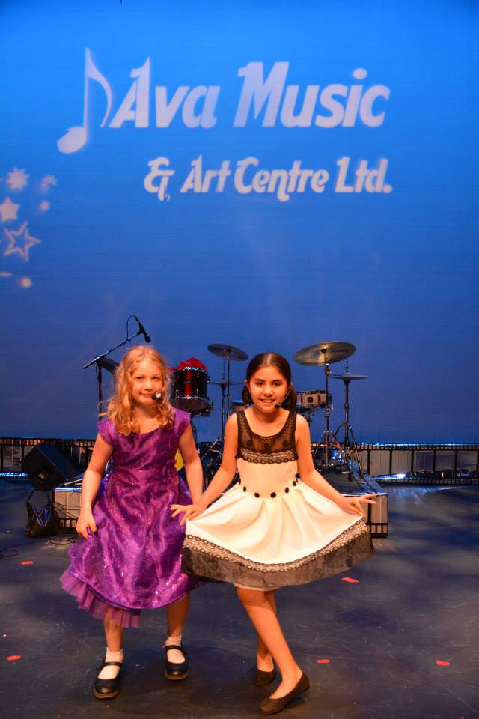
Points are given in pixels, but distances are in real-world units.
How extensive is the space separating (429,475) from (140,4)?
19.6 feet

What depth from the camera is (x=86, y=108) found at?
22.5 feet

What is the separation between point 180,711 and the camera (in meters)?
2.22

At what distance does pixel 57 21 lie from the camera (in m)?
6.92

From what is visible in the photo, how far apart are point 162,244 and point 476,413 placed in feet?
12.8

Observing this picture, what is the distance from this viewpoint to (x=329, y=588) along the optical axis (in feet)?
11.7

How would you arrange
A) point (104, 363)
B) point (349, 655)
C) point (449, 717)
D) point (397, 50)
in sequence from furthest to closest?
point (397, 50), point (104, 363), point (349, 655), point (449, 717)

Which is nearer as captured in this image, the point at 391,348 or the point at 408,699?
the point at 408,699

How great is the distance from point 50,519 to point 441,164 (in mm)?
5285

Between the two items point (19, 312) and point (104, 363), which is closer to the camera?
point (104, 363)

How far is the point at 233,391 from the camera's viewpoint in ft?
22.8

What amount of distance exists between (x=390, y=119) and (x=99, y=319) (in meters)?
3.81

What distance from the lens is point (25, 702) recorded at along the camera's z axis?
2.27 meters

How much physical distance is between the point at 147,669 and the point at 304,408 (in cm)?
370

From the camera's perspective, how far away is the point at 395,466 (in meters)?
7.05

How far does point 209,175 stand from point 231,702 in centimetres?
561

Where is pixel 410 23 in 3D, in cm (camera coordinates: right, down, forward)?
(182, -358, 675)

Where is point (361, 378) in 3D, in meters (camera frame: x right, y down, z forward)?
(1.24, 0.19, 6.44)

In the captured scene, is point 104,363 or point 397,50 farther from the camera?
point 397,50

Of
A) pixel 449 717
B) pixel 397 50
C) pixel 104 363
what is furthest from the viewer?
pixel 397 50

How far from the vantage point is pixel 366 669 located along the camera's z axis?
2555 millimetres

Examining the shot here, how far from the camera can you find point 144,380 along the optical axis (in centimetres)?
245

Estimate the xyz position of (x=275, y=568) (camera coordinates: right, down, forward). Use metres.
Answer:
(0.12, 0.73, 2.21)
